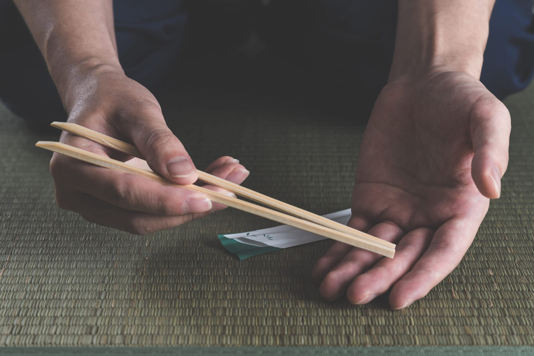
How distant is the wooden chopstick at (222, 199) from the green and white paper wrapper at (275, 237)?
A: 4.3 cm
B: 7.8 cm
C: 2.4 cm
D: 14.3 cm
B
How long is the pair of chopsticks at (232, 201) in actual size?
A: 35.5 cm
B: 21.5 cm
B
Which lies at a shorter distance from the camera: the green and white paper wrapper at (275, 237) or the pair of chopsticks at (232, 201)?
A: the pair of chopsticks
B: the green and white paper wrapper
A
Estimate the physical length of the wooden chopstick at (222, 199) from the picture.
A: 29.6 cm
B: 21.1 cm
B
